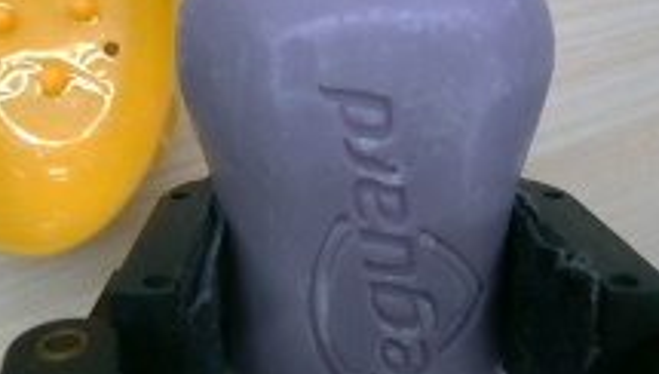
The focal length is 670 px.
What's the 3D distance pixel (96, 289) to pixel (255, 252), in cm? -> 13.1 centimeters
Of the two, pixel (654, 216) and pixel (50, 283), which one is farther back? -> Pixel (654, 216)
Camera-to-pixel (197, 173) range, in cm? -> 20.2 centimeters
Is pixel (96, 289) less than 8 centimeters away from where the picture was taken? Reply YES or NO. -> NO
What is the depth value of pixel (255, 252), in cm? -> 8.0 centimeters
